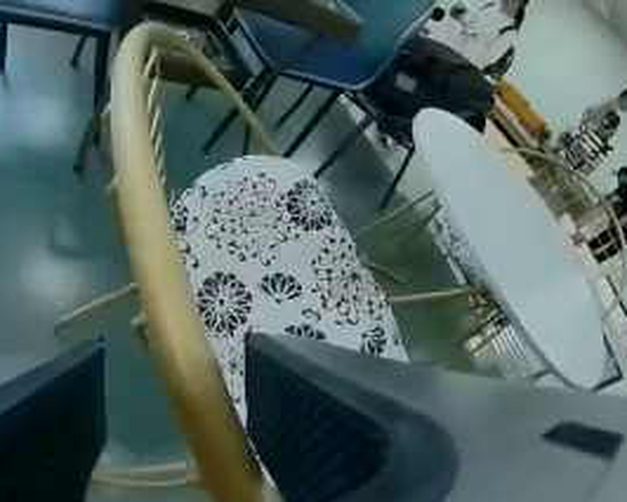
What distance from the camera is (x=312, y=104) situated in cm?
185.0

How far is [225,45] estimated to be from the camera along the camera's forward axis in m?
1.01

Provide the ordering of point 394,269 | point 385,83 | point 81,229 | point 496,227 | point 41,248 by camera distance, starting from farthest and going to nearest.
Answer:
point 394,269
point 385,83
point 81,229
point 41,248
point 496,227

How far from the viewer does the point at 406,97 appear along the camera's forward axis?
4.374 ft

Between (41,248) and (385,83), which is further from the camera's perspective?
(385,83)

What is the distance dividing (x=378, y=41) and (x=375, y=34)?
0.03 m

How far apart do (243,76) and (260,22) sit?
0.821ft

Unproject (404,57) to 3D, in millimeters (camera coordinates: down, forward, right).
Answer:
(-758, 1398, 415)

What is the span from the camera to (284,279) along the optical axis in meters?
0.49

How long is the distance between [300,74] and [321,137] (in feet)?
2.43

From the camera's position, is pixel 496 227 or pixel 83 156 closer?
pixel 496 227

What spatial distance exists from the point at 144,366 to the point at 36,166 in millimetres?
621

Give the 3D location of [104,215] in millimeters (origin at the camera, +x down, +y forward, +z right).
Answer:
(-78, 844, -547)

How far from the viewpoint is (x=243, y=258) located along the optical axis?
1.500ft

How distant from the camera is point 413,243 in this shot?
5.838 feet

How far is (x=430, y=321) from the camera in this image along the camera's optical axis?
5.238 feet

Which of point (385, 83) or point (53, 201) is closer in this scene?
point (53, 201)

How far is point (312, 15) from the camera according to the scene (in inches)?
27.91

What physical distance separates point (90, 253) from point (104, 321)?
18.0 centimetres

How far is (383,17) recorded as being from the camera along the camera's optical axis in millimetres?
1098

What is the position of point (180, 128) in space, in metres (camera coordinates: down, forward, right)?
(-0.446, 1.193, -0.470)

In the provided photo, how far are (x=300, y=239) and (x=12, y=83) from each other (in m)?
1.09

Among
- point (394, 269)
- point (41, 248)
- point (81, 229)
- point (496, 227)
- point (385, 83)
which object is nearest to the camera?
point (496, 227)
